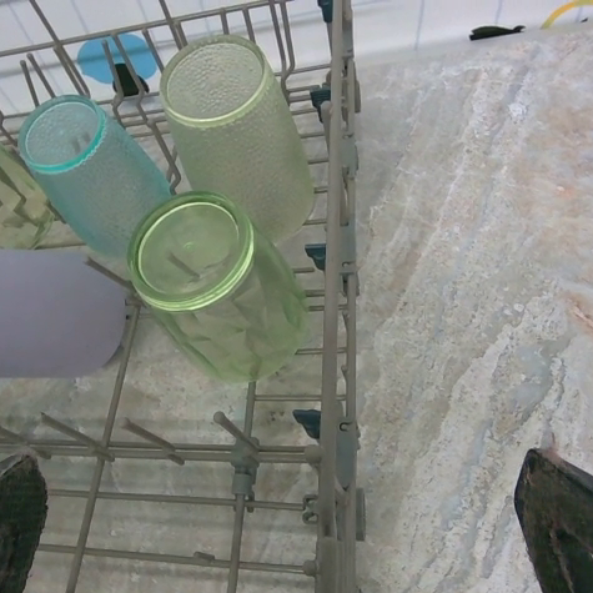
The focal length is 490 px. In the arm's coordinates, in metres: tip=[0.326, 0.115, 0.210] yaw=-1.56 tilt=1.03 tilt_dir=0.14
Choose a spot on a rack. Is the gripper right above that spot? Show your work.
Rack: pixel (58, 436)
Spot straight below the gripper: (316, 515)
Gap right in the picture ≈ -0.200 m
Gap up in the picture ≈ 0.079 m
Picture right, in the arm's axes = (cos(yaw), sin(yaw)) = (cos(-1.56), sin(-1.56)) = (0.011, -1.000)
Picture up, in the arm's axes = (-sin(yaw), cos(yaw)) = (1.000, 0.011)
Move = gap right × picture right + gap up × picture up = -0.200 × (0.011, -1.000) + 0.079 × (1.000, 0.011) = (0.077, 0.201) m
New position = tip + move = (0.326, 0.115) + (0.077, 0.201) = (0.403, 0.316) m
Length of the move = √(0.077² + 0.201²) = 0.215 m
Lined up (within 0.02 m)? 0.215 ≥ 0.02, so no
